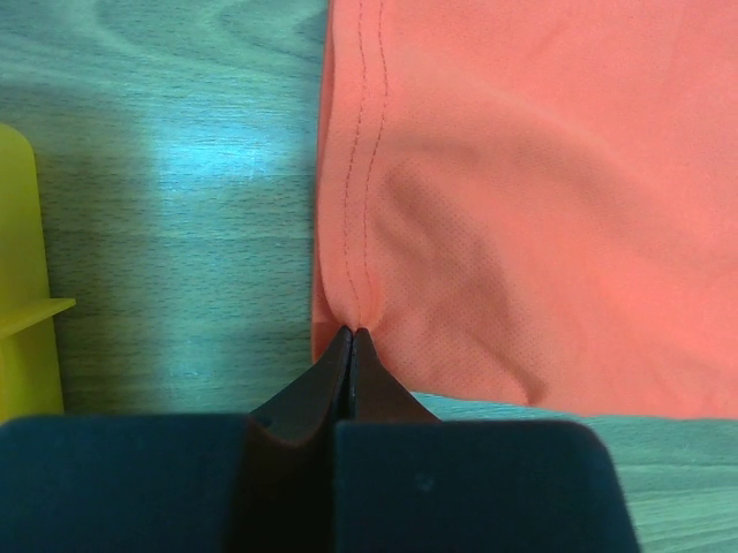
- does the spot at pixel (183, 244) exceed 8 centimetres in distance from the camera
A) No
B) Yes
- B
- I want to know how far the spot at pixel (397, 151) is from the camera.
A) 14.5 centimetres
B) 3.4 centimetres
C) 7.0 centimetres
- A
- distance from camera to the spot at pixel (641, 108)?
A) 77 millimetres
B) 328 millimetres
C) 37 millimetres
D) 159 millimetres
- D
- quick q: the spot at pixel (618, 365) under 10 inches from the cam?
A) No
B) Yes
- B
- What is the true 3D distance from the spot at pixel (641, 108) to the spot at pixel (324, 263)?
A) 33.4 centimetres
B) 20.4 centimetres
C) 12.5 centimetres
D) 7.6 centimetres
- C
